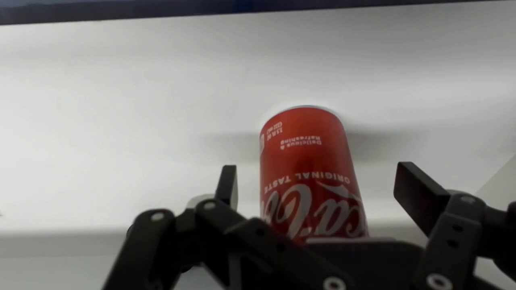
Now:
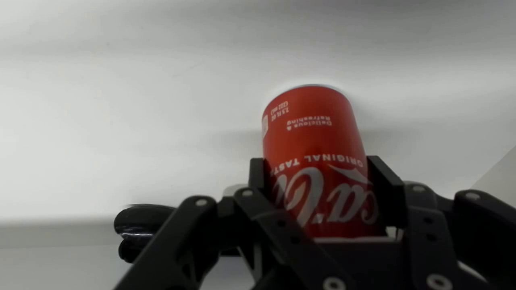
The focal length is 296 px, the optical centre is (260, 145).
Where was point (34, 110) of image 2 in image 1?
[60, 133]
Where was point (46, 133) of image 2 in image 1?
[68, 154]
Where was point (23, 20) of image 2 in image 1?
[60, 61]
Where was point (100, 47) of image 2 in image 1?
[125, 83]
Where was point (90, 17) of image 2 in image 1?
[118, 59]
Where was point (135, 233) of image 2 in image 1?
hidden
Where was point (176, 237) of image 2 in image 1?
on the gripper
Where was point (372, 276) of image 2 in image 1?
on the gripper
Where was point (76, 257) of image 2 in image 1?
[85, 267]
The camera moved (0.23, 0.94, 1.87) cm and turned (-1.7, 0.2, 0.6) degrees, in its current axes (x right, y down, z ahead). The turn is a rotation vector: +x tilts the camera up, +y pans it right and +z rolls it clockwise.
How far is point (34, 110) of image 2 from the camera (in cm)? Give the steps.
In image 1: (60, 133)
Lens distortion: small
With the camera's turn undone = (60, 133) rotated by (1.7, -0.2, -0.6) degrees = (58, 126)
Shift in x = 58 − 34 = 24 px
Pixels from centre = 58 − 260 = -202 px
Depth = (focal length × move right − pixels from centre × move ahead) / shift = (296 × 0.23 − (-202) × 1.87) / 24 = (68.08 − (-377.74)) / 24 = 445.82 / 24 = 18.6 cm
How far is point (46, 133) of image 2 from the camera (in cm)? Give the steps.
In image 1: (68, 154)
Lens distortion: small
With the camera's turn undone = (68, 154) rotated by (1.7, -0.2, -0.6) degrees = (67, 147)
Shift in x = 67 − 46 = 21 px
Pixels from centre = 67 − 260 = -193 px
Depth = (focal length × move right − pixels from centre × move ahead) / shift = (296 × 0.23 − (-193) × 1.87) / 21 = (68.08 − (-360.91)) / 21 = 428.99 / 21 = 20.4 cm
